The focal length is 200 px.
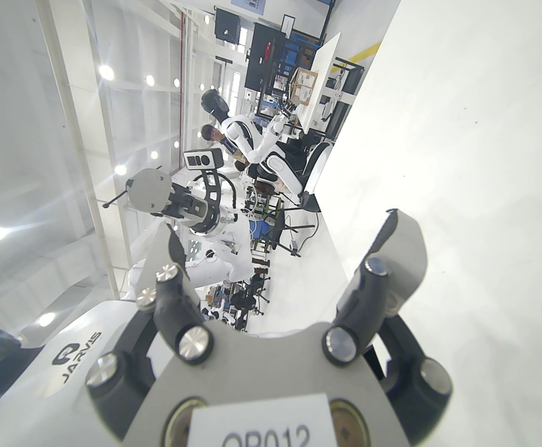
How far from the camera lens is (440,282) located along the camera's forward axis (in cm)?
19.7

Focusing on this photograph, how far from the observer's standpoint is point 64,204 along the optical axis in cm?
328.1

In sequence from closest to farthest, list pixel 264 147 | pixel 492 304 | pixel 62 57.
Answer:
1. pixel 492 304
2. pixel 264 147
3. pixel 62 57

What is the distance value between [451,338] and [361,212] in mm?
221

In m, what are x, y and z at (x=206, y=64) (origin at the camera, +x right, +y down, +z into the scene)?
(-1.920, -4.157, 5.265)

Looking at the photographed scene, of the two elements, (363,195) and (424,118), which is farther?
(363,195)

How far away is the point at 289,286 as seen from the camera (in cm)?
305.9

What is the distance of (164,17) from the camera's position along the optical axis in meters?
4.16

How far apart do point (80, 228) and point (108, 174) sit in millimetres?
1281

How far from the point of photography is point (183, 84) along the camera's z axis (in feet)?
16.71

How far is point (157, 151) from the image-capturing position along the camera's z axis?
16.113ft

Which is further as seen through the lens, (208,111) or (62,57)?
(62,57)

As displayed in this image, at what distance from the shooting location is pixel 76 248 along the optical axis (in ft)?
11.63

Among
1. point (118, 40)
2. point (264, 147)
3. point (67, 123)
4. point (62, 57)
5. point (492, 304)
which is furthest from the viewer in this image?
point (118, 40)

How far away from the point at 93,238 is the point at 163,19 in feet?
15.89

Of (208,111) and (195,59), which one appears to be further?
(195,59)

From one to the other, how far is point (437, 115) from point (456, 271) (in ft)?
0.66

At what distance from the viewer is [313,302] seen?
2.11 metres

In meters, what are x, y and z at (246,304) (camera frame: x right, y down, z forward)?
(-0.664, 2.116, 4.379)

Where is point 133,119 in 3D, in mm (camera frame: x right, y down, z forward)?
(-3061, -2030, 4019)

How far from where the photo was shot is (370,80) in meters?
0.46

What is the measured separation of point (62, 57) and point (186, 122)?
3.02 meters

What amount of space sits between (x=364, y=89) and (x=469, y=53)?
0.28 m
